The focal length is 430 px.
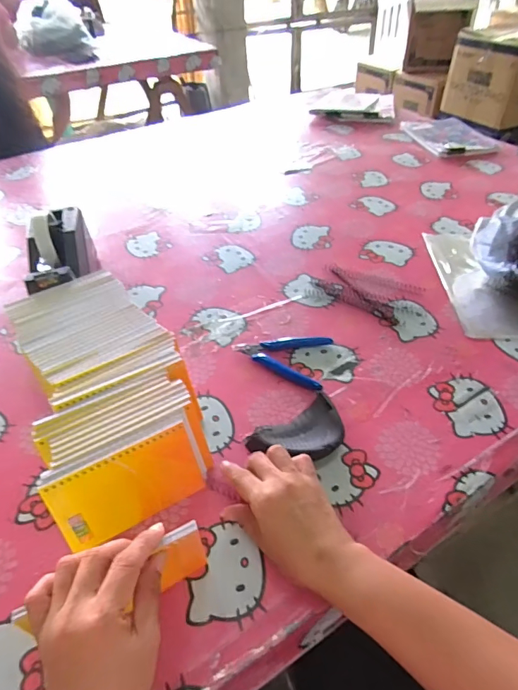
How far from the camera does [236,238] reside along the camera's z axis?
2.495 ft

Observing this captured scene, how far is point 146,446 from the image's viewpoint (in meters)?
0.39

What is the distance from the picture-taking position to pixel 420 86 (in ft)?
6.67

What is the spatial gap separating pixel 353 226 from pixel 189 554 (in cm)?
61.5

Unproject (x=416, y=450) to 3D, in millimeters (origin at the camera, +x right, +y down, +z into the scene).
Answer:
(166, 111, 453)

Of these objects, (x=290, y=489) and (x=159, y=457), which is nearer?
(x=290, y=489)

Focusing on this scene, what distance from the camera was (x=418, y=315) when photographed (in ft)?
1.95

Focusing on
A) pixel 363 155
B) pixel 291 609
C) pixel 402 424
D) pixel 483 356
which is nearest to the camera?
pixel 291 609

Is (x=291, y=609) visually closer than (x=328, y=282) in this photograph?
Yes

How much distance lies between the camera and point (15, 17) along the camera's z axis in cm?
203.6

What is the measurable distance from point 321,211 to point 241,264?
0.22m

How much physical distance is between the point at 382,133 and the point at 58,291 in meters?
0.94

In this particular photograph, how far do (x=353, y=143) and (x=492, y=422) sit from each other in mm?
837

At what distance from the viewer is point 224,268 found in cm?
69.6

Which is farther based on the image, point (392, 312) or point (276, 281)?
point (276, 281)

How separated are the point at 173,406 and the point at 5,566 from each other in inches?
7.99

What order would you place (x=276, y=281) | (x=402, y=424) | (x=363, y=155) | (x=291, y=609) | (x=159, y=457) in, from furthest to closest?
(x=363, y=155)
(x=276, y=281)
(x=402, y=424)
(x=159, y=457)
(x=291, y=609)

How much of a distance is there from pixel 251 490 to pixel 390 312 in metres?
0.35

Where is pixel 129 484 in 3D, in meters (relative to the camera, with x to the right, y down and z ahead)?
(-0.120, 0.129, 0.397)

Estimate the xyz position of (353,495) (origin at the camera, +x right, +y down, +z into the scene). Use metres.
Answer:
(0.092, 0.148, 0.420)

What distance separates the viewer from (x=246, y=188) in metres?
0.92

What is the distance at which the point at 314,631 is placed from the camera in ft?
1.28

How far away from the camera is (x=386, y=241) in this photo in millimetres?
734
